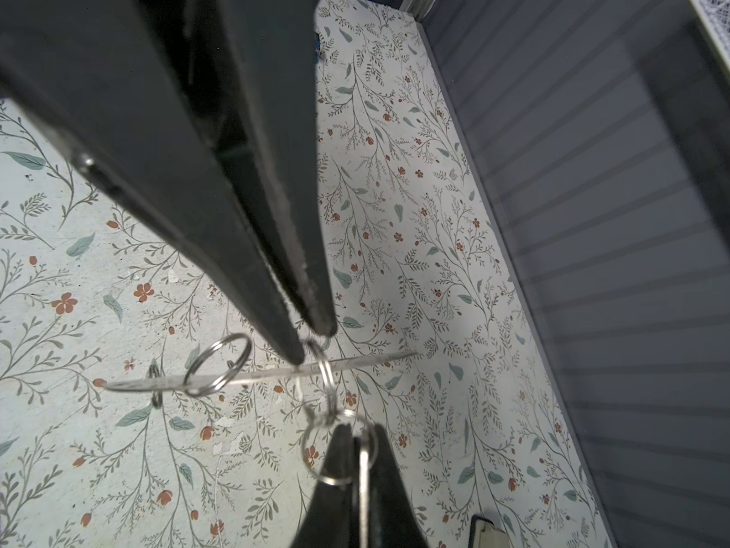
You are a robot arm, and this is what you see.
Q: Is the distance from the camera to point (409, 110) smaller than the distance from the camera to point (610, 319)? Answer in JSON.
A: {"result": false}
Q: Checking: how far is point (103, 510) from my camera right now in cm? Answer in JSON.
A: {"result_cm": 27.0}
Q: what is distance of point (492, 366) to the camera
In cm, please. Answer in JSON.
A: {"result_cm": 52.0}
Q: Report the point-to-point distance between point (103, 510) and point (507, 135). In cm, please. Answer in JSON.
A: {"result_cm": 76.7}
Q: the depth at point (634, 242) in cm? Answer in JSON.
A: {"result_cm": 47.1}
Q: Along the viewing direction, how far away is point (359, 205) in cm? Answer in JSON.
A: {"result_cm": 48.6}
